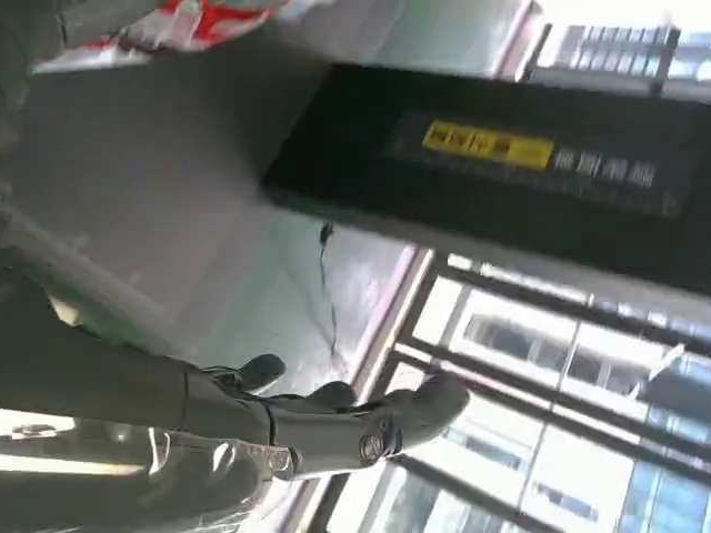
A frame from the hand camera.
Measured from the camera, pixel (x=244, y=98) is 36.8 cm away.
The depth gap between pixel (x=76, y=212) and the farther pixel (x=237, y=190) is 11.8 cm.
The segment joining pixel (x=76, y=212) and pixel (x=473, y=371) has a length of 276.6 cm.
From where the picture was taken, pixel (x=557, y=166) is about 36.2 cm away.
In this photo, of pixel (x=50, y=74) and pixel (x=637, y=460), the more distant one is pixel (x=637, y=460).
The straight-line distance between pixel (x=244, y=98) and pixel (x=237, y=190) is 7.3 cm.
The camera is separated from pixel (x=473, y=371) by 282.5 cm.
